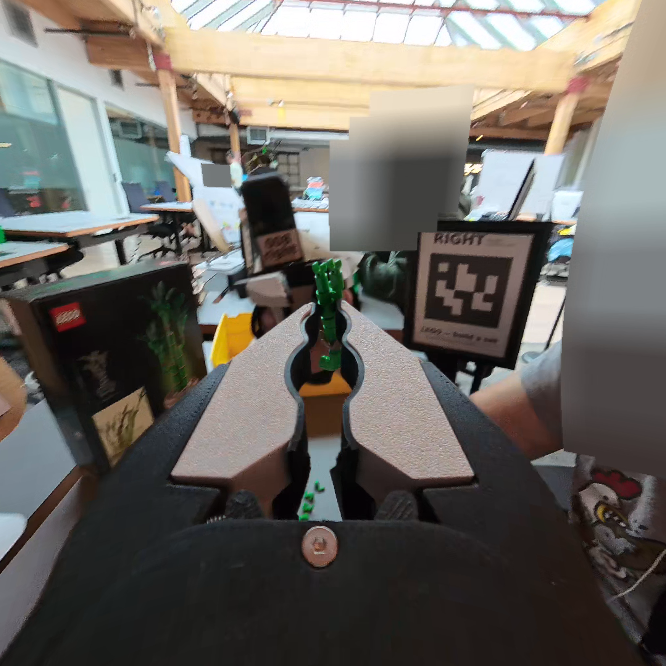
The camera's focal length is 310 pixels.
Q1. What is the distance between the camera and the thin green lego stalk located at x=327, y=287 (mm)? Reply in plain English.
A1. Maybe 135 mm.

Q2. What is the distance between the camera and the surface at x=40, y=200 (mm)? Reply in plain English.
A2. Maybe 4422 mm.

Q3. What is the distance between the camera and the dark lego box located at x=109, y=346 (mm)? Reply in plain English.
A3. Maybe 354 mm.

